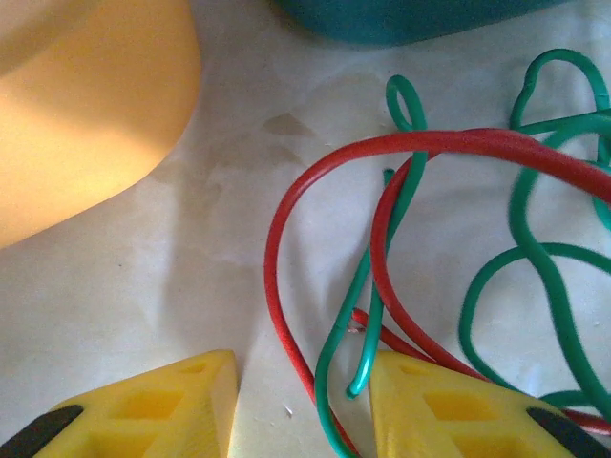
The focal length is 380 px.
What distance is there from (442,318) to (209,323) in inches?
2.42

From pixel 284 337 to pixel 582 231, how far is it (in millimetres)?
89

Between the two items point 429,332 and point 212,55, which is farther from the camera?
point 212,55

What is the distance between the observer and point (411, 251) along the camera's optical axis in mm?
104

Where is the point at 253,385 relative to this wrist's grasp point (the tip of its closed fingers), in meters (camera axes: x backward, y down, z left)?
(-0.001, 0.005, 0.012)

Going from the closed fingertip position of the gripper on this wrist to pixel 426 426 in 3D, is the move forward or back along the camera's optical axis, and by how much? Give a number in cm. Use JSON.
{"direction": "back", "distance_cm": 3.4}

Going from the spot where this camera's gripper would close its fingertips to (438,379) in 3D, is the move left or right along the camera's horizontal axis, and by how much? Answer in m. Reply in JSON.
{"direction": "right", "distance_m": 0.027}

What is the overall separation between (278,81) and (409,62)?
43mm

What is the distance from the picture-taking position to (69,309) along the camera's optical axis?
0.326ft

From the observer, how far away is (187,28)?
86 mm

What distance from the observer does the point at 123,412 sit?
0.07 meters

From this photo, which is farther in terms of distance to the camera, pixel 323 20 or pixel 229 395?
pixel 323 20

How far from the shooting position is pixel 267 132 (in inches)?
4.47

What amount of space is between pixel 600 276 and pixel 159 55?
123mm

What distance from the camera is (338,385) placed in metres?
0.10

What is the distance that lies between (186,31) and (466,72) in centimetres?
8.7

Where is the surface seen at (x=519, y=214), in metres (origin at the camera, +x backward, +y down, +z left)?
(-0.106, -0.005, -0.063)

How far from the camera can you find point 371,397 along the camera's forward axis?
0.09 metres

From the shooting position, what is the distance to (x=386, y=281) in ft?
0.29

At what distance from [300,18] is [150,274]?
0.288ft

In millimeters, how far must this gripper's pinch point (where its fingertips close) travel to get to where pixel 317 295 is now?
19

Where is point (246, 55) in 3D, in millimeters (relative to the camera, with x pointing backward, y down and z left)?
(-121, -57, 17)

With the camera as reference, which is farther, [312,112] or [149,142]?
[312,112]

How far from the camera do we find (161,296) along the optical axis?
10.0 centimetres

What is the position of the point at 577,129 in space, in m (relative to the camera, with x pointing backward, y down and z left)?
(-0.110, -0.030, -0.082)
